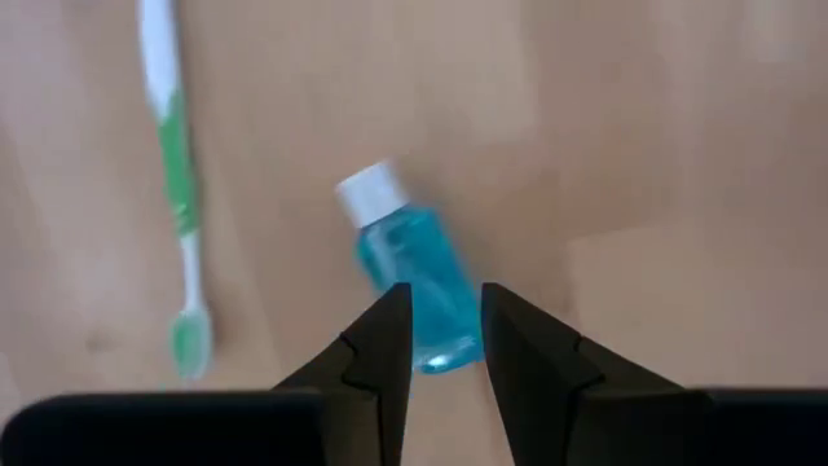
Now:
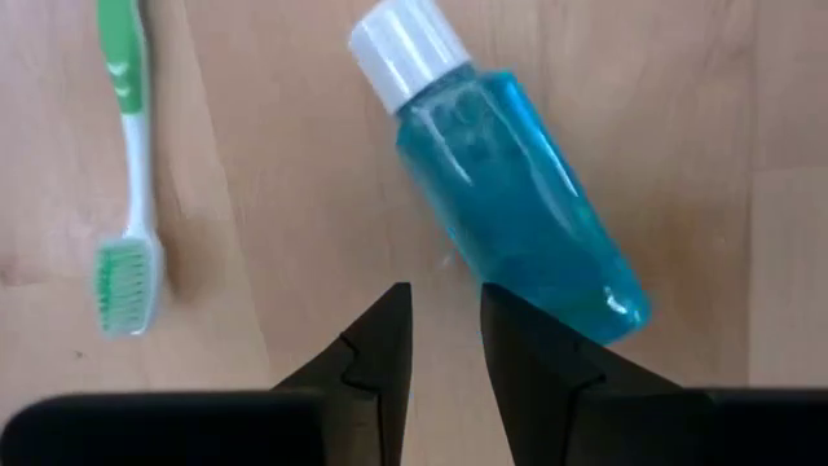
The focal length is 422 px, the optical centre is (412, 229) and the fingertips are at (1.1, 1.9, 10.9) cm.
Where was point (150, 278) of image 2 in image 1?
[204, 337]
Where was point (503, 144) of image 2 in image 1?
[421, 249]
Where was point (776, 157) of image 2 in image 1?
[580, 231]
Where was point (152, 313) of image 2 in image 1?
[206, 362]
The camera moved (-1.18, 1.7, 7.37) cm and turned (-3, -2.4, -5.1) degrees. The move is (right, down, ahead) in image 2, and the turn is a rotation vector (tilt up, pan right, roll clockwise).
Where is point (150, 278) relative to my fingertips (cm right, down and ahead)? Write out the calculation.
Same point in image 1: (204, 337)
Lens distortion: small
With the camera's turn undone = (204, 337) rotated by (3, 2.4, 5.1) degrees = (220, 294)
Disparity in x = 220 − 150 = 70 px
Pixels from centre = 220 − 412 = -192 px
Depth = (focal length × move right − pixels from centre × move ahead) / disparity = (422 × (-1.18) − (-192) × 7.37) / 70 = (-497.96 − (-1415.04)) / 70 = 917.08 / 70 = 13.1 cm
Right of the camera = (x − centre x) × depth / focal length = (150 − 412) × 13.1 / 422 = -8.1 cm
Down from the camera = (y − centre y) × depth / focal length = (278 − 229) × 13.1 / 422 = 1.5 cm
From the fingertips = (right, down, depth) − fingertips = (-8.1, 1.5, 13.1) − (1.1, 1.9, 10.9) = (-9.2, -0.4, 2.2) cm
Would the fingertips close on that exact spot? no
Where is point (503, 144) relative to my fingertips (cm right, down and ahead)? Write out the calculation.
Same point in image 1: (421, 249)
Lens distortion: small
With the camera's turn undone = (421, 249) rotated by (3, 2.4, 5.1) degrees = (438, 228)
Disparity in y = 228 − 144 = 84 px
Pixels from centre = 228 − 229 = -1 px
Depth = (focal length × move down − pixels from centre × move ahead) / disparity = (422 × 1.7 − (-1) × 7.37) / 84 = (717.4 − (-7.37)) / 84 = 724.77 / 84 = 8.6 cm
Right of the camera = (x − centre x) × depth / focal length = (503 − 412) × 8.6 / 422 = 1.9 cm
Down from the camera = (y − centre y) × depth / focal length = (144 − 229) × 8.6 / 422 = -1.7 cm
From the fingertips = (right, down, depth) − fingertips = (1.9, -1.7, 8.6) − (1.1, 1.9, 10.9) = (0.8, -3.6, -2.3) cm
Would the fingertips close on that exact spot? no
